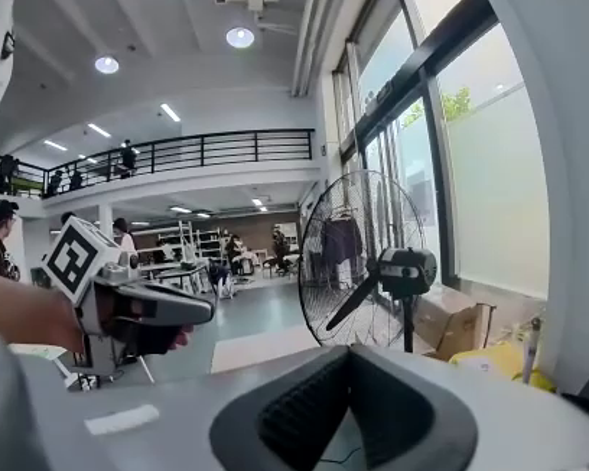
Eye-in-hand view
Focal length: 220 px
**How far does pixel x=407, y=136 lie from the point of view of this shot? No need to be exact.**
1.9 m

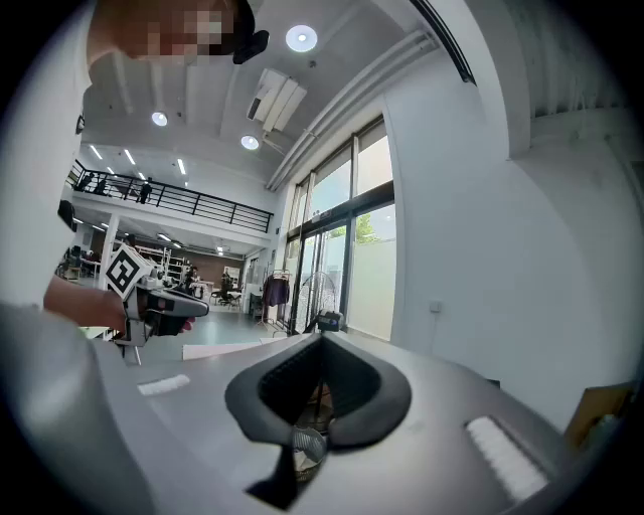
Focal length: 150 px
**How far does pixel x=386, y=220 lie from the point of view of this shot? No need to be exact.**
2.0 m

